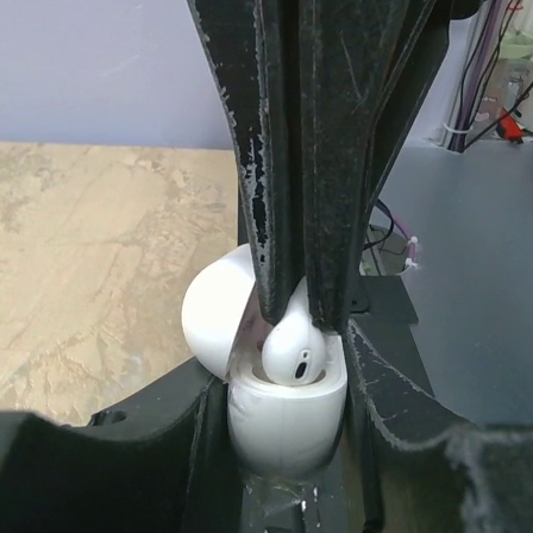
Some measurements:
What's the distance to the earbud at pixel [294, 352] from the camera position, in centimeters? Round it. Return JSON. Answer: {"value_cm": 9}
